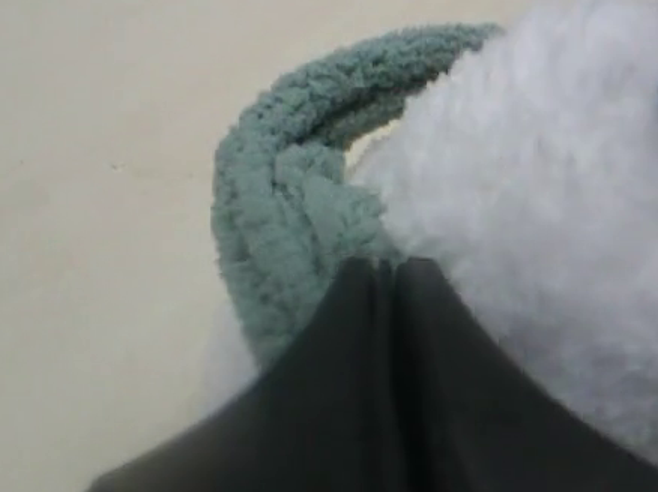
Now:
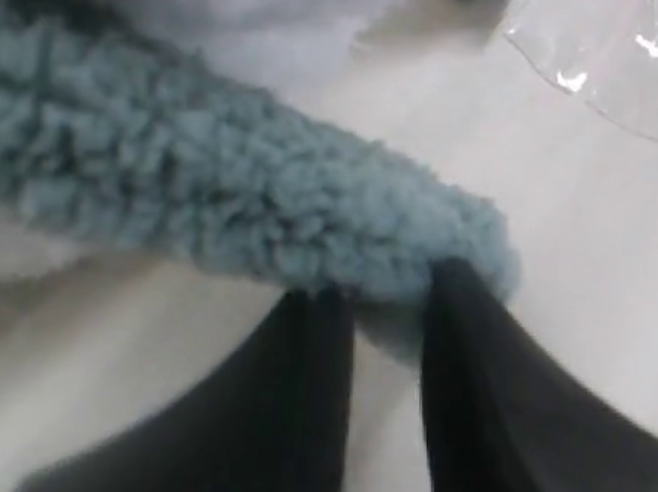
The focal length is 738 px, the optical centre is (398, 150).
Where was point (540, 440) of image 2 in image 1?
on the gripper
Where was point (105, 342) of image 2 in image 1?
out of view
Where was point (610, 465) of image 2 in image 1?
on the gripper
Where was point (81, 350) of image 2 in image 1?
out of view
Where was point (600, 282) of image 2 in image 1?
out of view
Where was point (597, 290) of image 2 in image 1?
out of view
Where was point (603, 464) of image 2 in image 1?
on the gripper
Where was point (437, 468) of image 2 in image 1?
on the gripper
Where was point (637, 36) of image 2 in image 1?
out of view
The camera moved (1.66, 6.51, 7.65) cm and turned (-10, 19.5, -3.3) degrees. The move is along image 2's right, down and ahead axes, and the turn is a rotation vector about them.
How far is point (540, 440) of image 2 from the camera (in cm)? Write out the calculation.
In image 1: it moves with the camera, so can't triangulate
Depth by eye: about 6.7 cm
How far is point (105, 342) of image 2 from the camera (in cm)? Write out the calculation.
In image 1: out of view, so can't triangulate
Depth by eye: about 17.0 cm
